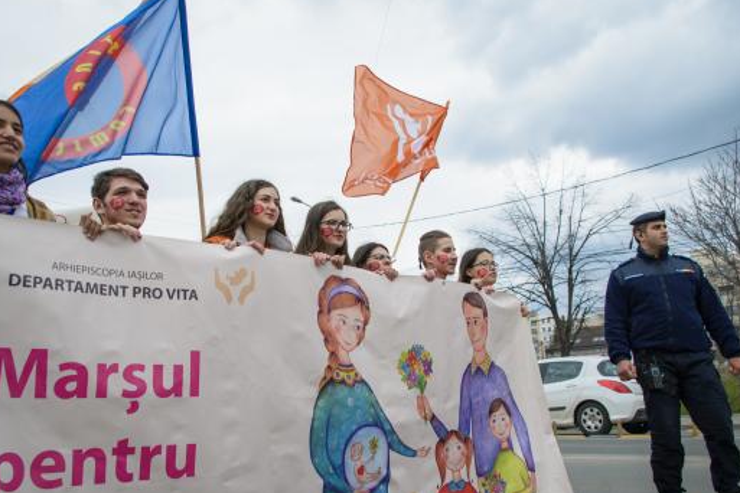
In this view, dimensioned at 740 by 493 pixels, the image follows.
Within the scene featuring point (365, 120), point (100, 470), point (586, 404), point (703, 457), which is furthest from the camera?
point (586, 404)

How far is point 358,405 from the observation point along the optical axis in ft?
9.98

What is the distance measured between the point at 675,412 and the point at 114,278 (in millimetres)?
3472

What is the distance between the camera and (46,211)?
311 centimetres

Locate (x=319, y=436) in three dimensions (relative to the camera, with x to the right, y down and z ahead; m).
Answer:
(-0.22, 0.84, 2.83)

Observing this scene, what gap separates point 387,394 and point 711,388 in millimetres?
2283

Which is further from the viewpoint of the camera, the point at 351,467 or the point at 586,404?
the point at 586,404

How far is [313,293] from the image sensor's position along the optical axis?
3.04 meters

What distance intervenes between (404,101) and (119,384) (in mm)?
4009

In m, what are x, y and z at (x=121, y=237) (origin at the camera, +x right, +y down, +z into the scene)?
(-0.99, -0.04, 2.60)

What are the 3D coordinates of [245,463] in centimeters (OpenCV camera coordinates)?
(-50, 87, 256)

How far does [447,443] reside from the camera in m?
3.35

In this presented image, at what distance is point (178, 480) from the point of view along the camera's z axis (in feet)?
7.87

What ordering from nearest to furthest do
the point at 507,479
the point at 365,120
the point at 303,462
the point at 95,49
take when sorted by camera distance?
the point at 303,462
the point at 507,479
the point at 95,49
the point at 365,120

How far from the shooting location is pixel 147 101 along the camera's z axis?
4.48 metres

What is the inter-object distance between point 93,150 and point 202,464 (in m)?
2.55

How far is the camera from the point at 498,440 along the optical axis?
11.8 ft

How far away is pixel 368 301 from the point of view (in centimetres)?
329

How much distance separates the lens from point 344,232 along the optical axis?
386 centimetres

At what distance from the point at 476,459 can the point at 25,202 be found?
8.42 feet

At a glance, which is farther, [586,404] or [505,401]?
[586,404]

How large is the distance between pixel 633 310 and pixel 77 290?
3.53 meters

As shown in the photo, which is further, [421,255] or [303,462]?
[421,255]
